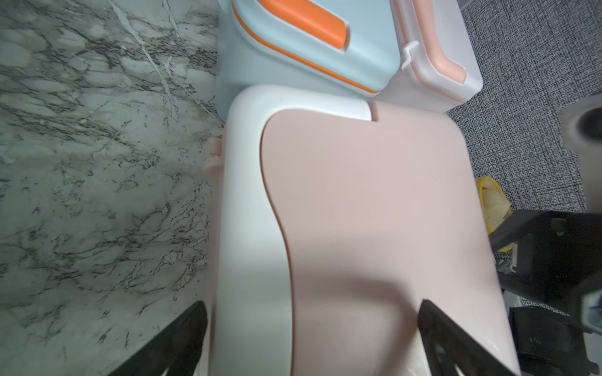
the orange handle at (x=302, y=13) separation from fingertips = 17 cm.
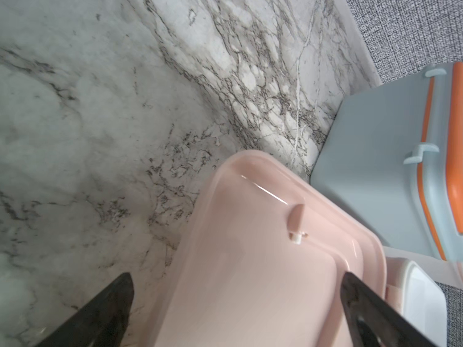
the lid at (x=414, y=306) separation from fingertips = 23 cm.
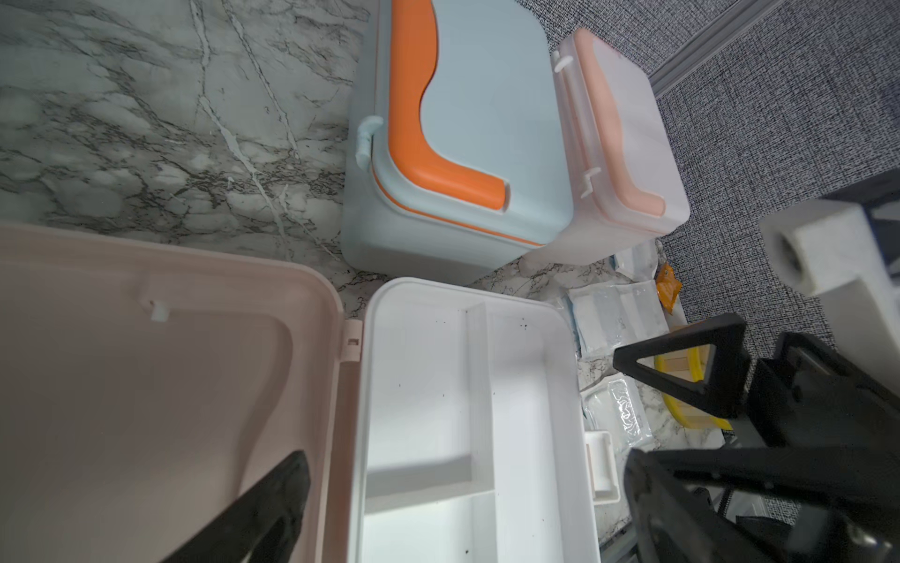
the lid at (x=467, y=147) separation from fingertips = 16 cm.
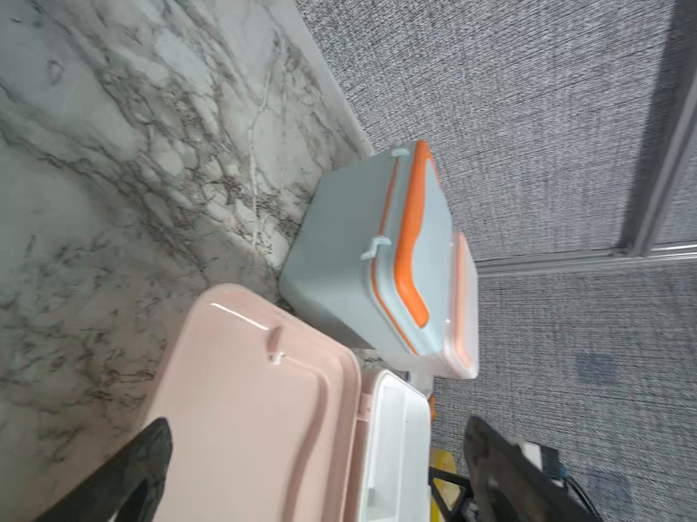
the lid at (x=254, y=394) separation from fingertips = 11 cm.
